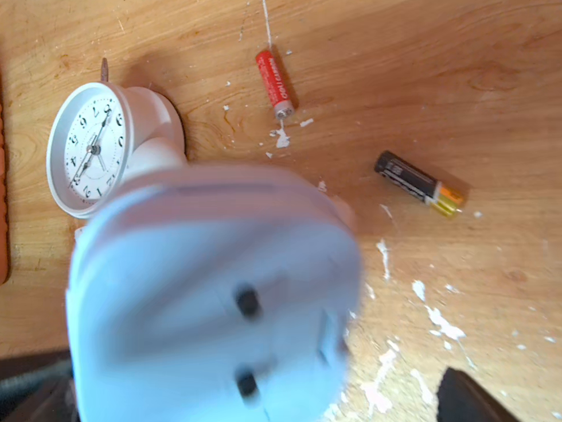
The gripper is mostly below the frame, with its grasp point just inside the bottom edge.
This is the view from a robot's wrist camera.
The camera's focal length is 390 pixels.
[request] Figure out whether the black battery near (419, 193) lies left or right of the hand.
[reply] From what I can see, right.
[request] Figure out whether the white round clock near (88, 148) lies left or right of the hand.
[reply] From what I can see, left.
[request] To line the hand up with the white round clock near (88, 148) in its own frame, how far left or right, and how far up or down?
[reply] It's 0.142 m left and 0.034 m down.
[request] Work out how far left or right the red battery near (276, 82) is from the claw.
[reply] 0.008 m right, more or less.
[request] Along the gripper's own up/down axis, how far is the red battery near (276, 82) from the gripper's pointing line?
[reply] About 0.021 m up.
